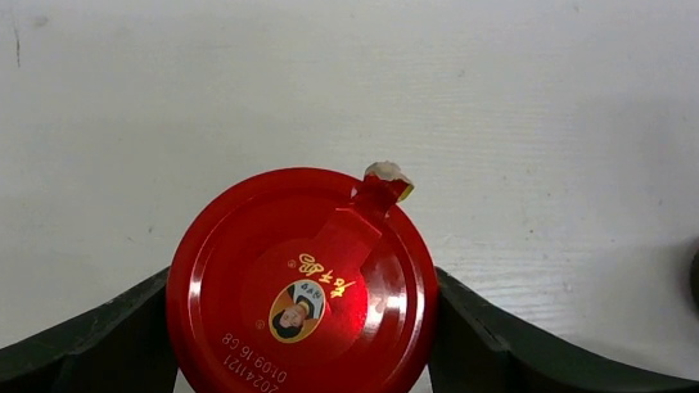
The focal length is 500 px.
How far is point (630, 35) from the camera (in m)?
0.307
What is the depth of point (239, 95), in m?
0.282
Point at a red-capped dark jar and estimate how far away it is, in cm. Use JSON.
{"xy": [301, 289], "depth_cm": 11.6}
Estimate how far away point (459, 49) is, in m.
0.298
